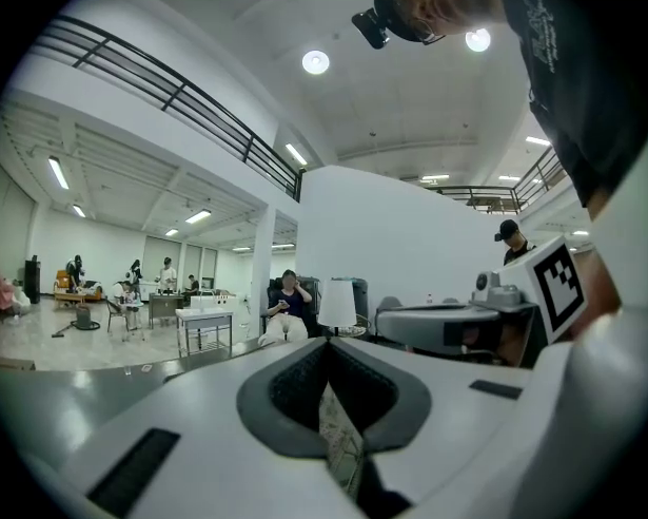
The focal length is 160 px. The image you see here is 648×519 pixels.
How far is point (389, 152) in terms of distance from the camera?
218.47 inches

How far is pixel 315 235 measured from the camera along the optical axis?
327.9 cm

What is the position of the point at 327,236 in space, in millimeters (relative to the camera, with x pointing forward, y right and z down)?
(3169, 64, -456)

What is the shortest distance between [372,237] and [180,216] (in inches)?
192.82

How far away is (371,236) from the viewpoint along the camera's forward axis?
283.3 cm

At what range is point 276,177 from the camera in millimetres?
3229

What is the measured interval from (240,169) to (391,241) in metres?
2.76

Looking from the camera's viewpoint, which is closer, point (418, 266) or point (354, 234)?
point (418, 266)

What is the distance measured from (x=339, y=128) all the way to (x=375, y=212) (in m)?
4.36

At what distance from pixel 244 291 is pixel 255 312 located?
487.3 cm

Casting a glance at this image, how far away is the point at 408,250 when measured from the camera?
256.4 cm

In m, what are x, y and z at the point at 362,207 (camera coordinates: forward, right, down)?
(2.960, 0.753, -1.012)

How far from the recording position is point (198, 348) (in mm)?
1637

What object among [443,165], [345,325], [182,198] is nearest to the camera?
[345,325]

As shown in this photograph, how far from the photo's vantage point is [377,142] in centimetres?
533.4

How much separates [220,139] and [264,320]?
273.8cm

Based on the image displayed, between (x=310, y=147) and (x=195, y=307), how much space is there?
5.88 m

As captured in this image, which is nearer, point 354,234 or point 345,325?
point 345,325

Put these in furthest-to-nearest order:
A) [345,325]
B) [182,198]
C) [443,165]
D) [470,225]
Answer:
[443,165] → [182,198] → [470,225] → [345,325]

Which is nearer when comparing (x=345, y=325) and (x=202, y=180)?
(x=345, y=325)

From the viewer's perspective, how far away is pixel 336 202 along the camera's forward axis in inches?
125.83

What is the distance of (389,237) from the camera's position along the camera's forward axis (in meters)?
2.71

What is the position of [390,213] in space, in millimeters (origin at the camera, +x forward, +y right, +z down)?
(2751, 1217, -846)
